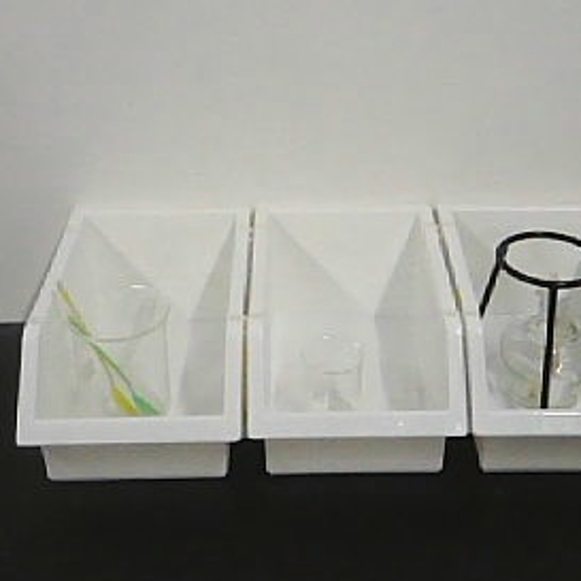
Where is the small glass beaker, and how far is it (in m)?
(335, 358), 0.880 m
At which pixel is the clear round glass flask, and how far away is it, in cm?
(518, 382), 83.9 cm
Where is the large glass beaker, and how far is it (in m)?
(109, 335), 0.919 m
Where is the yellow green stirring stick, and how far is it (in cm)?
(120, 388), 84.0 cm
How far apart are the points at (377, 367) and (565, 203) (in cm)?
21.6
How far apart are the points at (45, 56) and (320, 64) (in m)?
0.223
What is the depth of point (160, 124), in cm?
87.8
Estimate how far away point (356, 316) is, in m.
0.942
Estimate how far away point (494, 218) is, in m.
0.910
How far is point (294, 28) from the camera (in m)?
0.850
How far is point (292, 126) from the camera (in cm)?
88.5
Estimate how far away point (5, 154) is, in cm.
88.3
